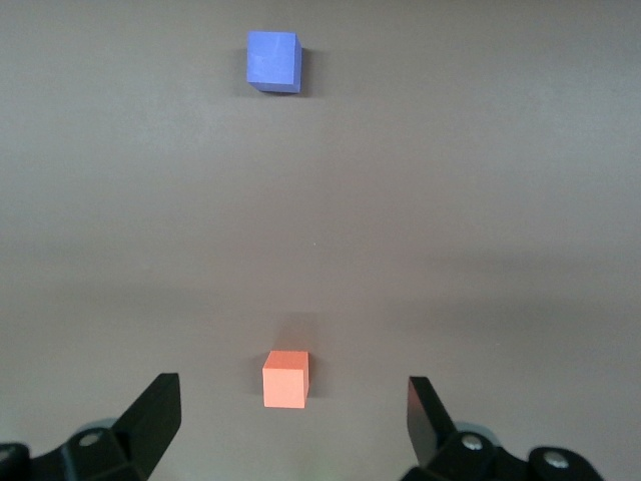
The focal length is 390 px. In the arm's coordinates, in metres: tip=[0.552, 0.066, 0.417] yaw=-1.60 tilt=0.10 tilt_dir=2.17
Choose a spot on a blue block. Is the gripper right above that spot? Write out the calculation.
Blue block: at (274, 52)
Where the gripper would land: (335, 232)
Offset right in the image ≈ -0.072 m
Offset up in the image ≈ 0.236 m
Image right, in the arm's axes = (cos(yaw), sin(yaw)) = (cos(-1.60), sin(-1.60)) = (-0.029, -1.000)
Image up, in the arm's axes = (-sin(yaw), cos(yaw)) = (1.000, -0.029)
Move = offset right · image right + offset up · image up = -0.072 · (-0.029, -1.000) + 0.236 · (1.000, -0.029) = (0.238, 0.065) m
New position = tip + move = (0.552, 0.066) + (0.238, 0.065) = (0.790, 0.131) m
Distance to move = √(0.238² + 0.065²) = 0.247 m
Lined up (within 0.02 m)? 0.247 ≥ 0.02, so no
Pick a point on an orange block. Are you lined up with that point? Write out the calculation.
Orange block: at (285, 370)
Where the gripper would land: (335, 232)
Offset right in the image ≈ -0.071 m
Offset up in the image ≈ -0.195 m
Image right, in the arm's axes = (cos(yaw), sin(yaw)) = (cos(-1.60), sin(-1.60)) = (-0.029, -1.000)
Image up, in the arm's axes = (-sin(yaw), cos(yaw)) = (1.000, -0.029)
Move = offset right · image right + offset up · image up = -0.071 · (-0.029, -1.000) + (-0.195) · (1.000, -0.029) = (-0.193, 0.077) m
New position = tip + move = (0.552, 0.066) + (-0.193, 0.077) = (0.359, 0.143) m
Distance to move = √((-0.193)² + 0.077²) = 0.208 m
Lined up (within 0.02 m)? 0.208 ≥ 0.02, so no
